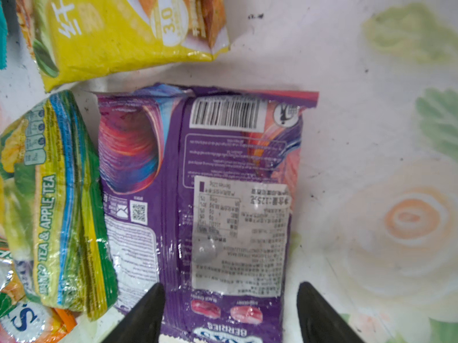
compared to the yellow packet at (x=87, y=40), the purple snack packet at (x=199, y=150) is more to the right in this shot.
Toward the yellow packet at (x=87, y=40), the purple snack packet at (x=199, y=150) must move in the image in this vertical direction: up.
